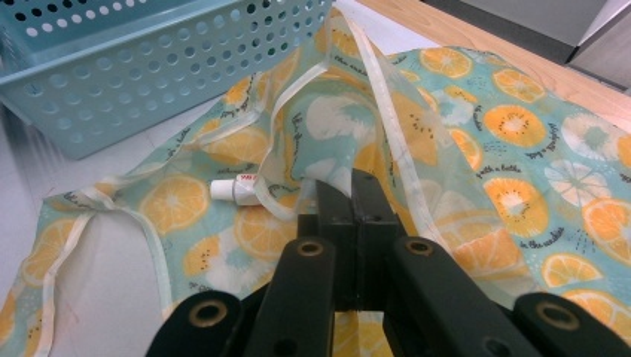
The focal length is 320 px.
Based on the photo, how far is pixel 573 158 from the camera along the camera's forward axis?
0.254 meters

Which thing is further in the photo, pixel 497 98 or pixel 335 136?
pixel 497 98

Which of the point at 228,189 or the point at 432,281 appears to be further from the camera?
the point at 228,189

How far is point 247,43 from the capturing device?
281mm

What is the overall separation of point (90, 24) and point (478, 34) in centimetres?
46.0

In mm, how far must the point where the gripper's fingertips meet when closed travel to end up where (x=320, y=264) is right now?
47

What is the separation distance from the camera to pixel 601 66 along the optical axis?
4.525 feet

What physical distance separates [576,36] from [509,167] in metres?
1.549

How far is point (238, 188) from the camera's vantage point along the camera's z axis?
8.51 inches

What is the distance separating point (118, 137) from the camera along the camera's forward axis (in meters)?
0.266

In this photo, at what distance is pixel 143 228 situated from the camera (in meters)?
0.221

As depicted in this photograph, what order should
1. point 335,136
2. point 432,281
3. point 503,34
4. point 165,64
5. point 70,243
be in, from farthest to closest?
point 503,34, point 165,64, point 70,243, point 335,136, point 432,281

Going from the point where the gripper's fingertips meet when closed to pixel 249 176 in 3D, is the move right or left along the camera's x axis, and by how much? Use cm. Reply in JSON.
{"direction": "left", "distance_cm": 5.3}

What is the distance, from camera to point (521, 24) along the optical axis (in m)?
1.469

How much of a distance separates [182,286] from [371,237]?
6.21 inches

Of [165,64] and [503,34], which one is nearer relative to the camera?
[165,64]

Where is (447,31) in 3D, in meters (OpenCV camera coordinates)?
(0.166, -0.183, 0.404)

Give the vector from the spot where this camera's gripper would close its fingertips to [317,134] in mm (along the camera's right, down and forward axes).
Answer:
(-8, -25, 22)

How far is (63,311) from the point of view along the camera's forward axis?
0.191 m

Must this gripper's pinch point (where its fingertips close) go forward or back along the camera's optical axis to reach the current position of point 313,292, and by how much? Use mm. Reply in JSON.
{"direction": "back", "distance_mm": 53}

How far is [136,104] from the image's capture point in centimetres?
25.5

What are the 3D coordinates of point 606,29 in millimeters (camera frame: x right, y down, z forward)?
(1339, -685, 1480)

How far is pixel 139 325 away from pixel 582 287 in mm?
265

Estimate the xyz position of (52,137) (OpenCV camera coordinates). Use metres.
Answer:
(-0.191, -0.029, 0.234)

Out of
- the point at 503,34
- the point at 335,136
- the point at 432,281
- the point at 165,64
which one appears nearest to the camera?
the point at 432,281

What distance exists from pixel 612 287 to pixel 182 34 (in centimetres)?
33.1

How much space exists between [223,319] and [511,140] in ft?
0.913
